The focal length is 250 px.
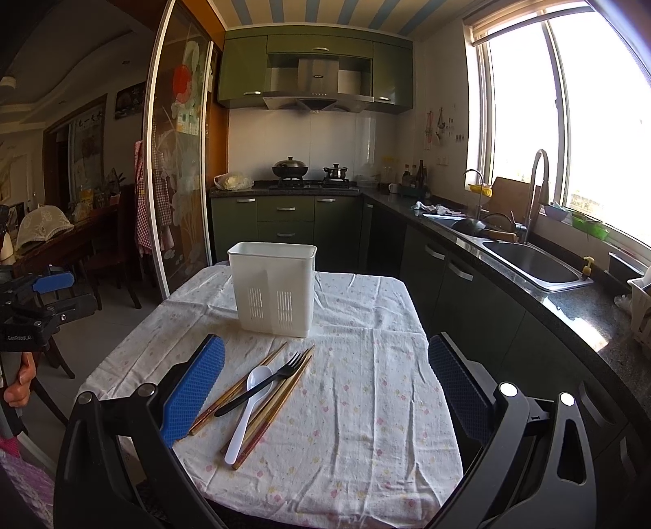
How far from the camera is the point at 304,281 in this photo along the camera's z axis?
394 mm

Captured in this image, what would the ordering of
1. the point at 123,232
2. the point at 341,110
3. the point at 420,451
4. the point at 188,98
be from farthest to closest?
the point at 341,110 → the point at 123,232 → the point at 188,98 → the point at 420,451

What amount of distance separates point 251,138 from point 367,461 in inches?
102.73

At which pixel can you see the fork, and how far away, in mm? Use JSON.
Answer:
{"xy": [260, 386], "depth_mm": 318}

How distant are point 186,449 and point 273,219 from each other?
192.3cm

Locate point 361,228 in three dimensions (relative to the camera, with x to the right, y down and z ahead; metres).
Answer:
(0.324, -0.345, 2.114)

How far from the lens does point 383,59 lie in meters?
1.63

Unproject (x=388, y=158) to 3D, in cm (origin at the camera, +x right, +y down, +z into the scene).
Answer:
(66.7, -113.7, 235.2)

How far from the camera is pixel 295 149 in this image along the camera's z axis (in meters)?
2.29

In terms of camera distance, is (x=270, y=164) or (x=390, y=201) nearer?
(x=390, y=201)

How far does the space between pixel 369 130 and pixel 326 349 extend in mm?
2473

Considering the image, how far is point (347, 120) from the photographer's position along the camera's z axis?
2220 mm

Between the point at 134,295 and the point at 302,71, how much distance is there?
94.05 inches

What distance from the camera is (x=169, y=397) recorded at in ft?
0.21

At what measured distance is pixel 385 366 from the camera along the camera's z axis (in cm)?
37.7

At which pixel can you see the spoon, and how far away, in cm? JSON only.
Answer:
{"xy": [246, 411], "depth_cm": 27.5}

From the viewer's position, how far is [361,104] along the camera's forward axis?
1861mm

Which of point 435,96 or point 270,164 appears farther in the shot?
point 270,164

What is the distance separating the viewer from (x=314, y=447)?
247mm
